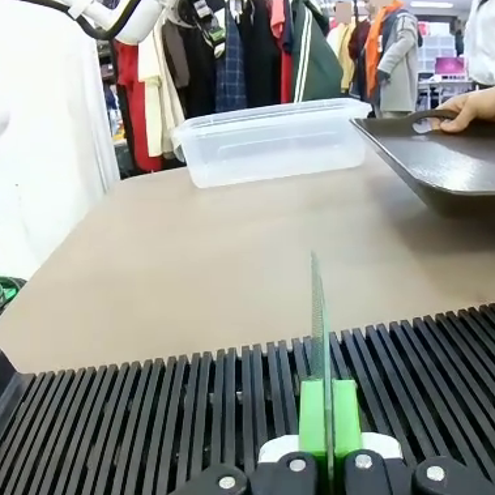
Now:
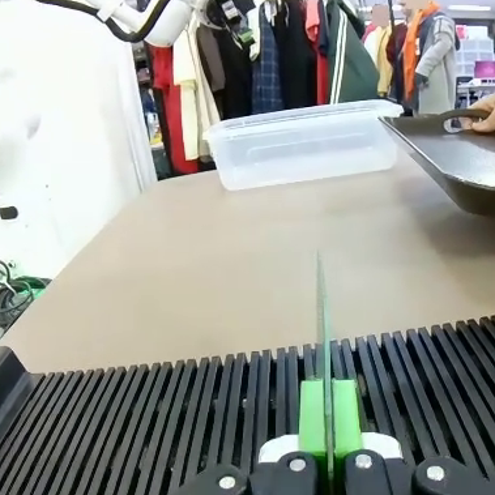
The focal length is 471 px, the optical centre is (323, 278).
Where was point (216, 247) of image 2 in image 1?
[192, 245]
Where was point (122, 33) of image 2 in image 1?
[93, 30]
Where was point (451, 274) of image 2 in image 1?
[425, 270]
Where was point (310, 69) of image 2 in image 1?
[274, 66]
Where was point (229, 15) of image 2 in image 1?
[201, 13]
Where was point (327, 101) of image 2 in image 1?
[291, 98]
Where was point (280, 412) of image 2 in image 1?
[277, 406]
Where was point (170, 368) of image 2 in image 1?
[163, 365]
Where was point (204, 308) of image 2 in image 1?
[187, 306]
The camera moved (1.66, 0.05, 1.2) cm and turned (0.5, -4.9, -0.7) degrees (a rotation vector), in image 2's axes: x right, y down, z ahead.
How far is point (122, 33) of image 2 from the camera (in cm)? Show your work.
Match in image 1: (93, 30)
Lens distortion: too large to triangulate
Depth ≈ 79.8 cm
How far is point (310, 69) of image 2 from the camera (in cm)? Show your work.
Match in image 1: (274, 66)
Lens distortion: too large to triangulate
Depth ≈ 177.0 cm
